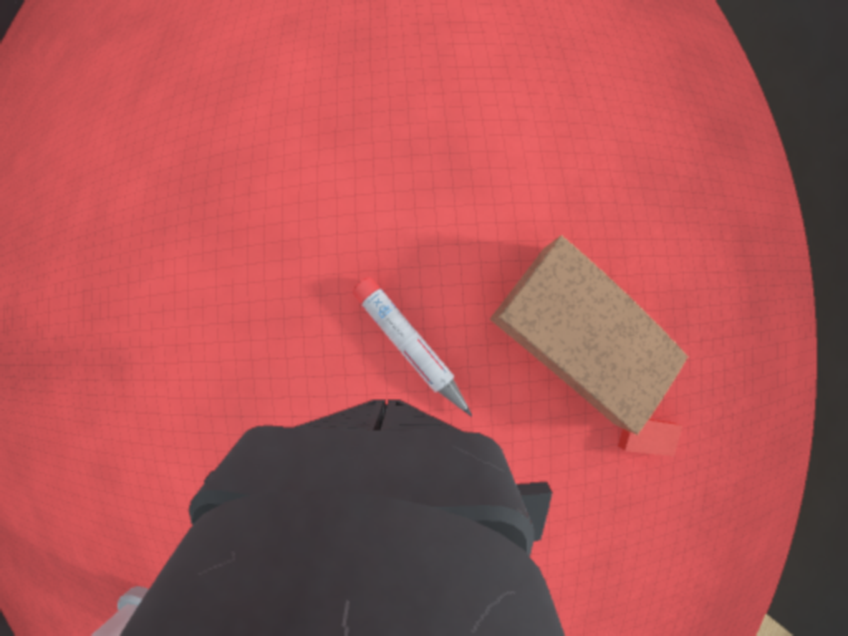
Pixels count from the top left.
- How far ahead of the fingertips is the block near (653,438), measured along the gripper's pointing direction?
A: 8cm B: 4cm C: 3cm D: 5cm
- D
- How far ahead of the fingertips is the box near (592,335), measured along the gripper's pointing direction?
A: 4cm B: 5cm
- B
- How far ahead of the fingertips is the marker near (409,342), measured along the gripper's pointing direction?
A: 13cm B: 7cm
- B
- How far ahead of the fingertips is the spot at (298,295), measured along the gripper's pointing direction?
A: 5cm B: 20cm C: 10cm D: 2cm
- C
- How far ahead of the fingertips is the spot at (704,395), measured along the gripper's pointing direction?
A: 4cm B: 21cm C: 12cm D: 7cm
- D
